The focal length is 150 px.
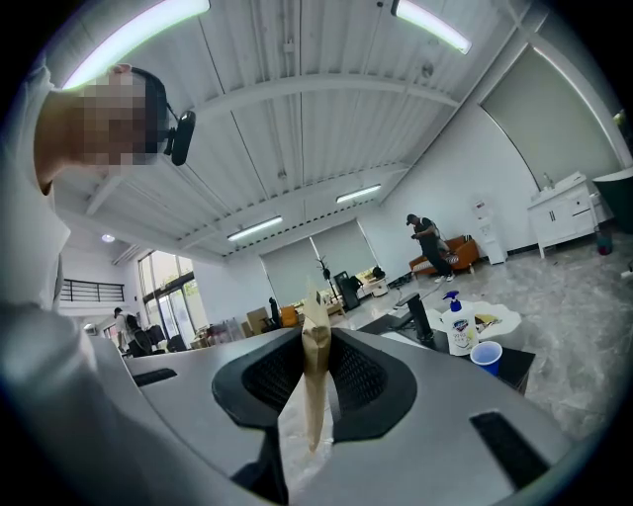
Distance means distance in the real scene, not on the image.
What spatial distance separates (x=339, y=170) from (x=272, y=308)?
2.566 m

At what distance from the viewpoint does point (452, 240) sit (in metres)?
1.835

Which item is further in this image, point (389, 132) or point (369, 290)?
point (369, 290)

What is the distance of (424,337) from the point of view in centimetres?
31.2

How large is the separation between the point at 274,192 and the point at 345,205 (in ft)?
5.892

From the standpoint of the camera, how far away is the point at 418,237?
192.8 cm

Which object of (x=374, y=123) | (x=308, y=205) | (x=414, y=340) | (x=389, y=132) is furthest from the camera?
(x=308, y=205)

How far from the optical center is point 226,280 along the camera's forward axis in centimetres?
289.3

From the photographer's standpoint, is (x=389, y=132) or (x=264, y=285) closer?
(x=389, y=132)

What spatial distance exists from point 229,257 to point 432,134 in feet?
13.864

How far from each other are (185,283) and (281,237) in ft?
9.080

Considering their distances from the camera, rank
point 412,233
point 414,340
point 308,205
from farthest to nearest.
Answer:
point 412,233 > point 308,205 > point 414,340

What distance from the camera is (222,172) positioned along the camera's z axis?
113.5 cm

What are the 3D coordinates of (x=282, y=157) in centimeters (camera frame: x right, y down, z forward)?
(-33.9, -94.9, 129.5)

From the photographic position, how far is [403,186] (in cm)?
253.0

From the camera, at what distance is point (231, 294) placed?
2.857 metres

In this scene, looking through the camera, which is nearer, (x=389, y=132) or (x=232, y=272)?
(x=389, y=132)

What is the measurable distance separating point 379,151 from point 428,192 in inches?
44.21

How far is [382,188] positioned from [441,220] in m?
1.430

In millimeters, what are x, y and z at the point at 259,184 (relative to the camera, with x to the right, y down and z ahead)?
(-638, -782, 1515)

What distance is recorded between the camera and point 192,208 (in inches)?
51.92

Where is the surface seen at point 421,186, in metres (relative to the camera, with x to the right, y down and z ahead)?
(1.804, -1.173, 2.132)

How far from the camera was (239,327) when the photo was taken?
104.21 inches
